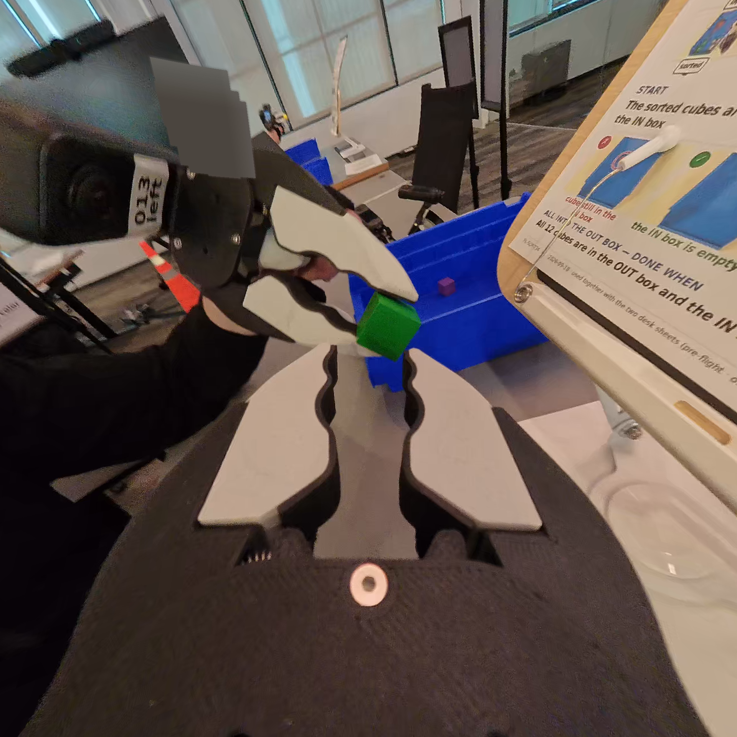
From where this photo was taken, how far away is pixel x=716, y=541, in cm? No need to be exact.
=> roughly 21 cm
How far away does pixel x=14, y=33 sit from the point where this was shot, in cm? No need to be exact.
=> roughly 318 cm
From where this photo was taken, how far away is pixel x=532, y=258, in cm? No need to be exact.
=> roughly 20 cm
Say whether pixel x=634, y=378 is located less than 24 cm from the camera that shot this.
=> yes
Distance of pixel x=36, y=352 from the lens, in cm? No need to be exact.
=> roughly 111 cm
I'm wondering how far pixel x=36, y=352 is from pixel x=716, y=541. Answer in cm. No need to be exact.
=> roughly 169 cm
